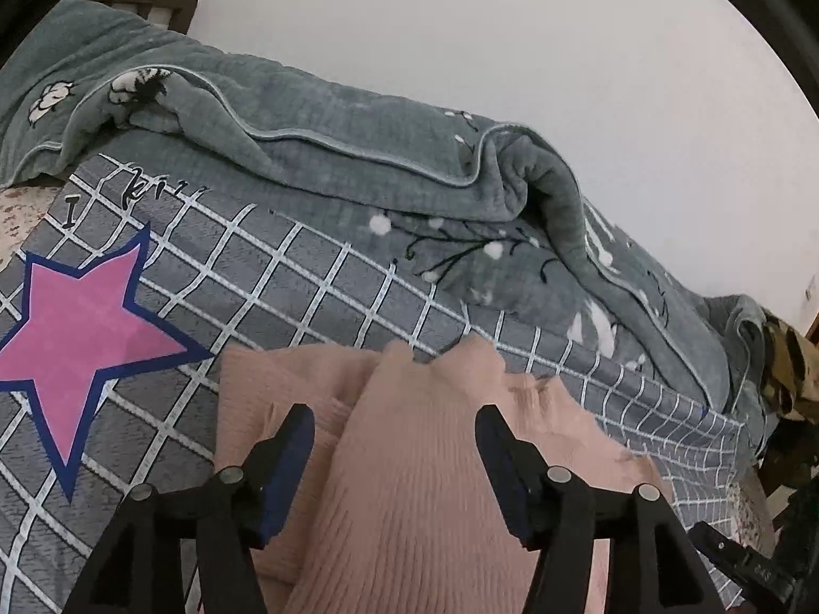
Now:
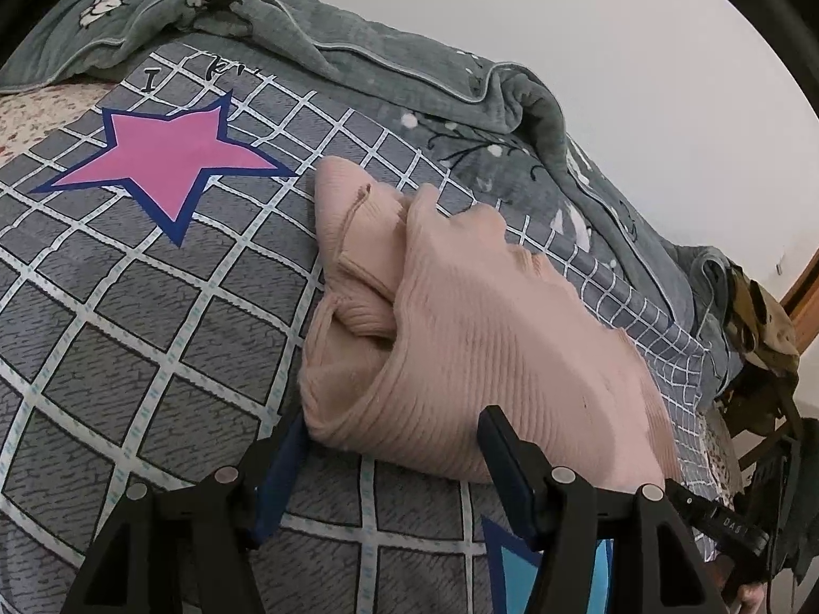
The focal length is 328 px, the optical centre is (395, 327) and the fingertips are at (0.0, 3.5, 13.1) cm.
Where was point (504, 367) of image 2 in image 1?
out of view
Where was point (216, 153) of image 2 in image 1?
[117, 338]
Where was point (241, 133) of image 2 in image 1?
[152, 292]
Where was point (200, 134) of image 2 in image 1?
[105, 302]
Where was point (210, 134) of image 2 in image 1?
[115, 300]
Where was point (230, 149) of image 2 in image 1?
[133, 327]
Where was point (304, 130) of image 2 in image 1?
[236, 267]
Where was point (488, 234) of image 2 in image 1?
[479, 384]
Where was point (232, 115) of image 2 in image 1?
[151, 257]
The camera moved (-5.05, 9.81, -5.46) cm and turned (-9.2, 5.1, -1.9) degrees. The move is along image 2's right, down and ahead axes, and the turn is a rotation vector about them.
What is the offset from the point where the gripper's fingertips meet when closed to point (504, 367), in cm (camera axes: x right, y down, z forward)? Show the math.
Same point in image 1: out of view, so can't triangulate
Depth by eye ≈ 13.6 cm
Right of the camera ≈ 4.7 cm
Down from the camera ≈ 1.7 cm
From the fingertips = (right, down, depth) - fingertips = (4.7, 1.7, 13.6) - (0.0, 3.5, 13.1) = (4.7, -1.8, 0.5) cm
Between the fingers? maybe
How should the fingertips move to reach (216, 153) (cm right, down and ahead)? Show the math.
Same point in image 1: (117, 338)
Lens distortion: too large to triangulate
Depth by eye ≈ 18.0 cm
Right of the camera ≈ -12.4 cm
Down from the camera ≈ -12.1 cm
From the fingertips = (right, down, depth) - fingertips = (-12.4, -12.1, 18.0) - (0.0, 3.5, 13.1) = (-12.4, -15.6, 4.9) cm
Between the fingers? no
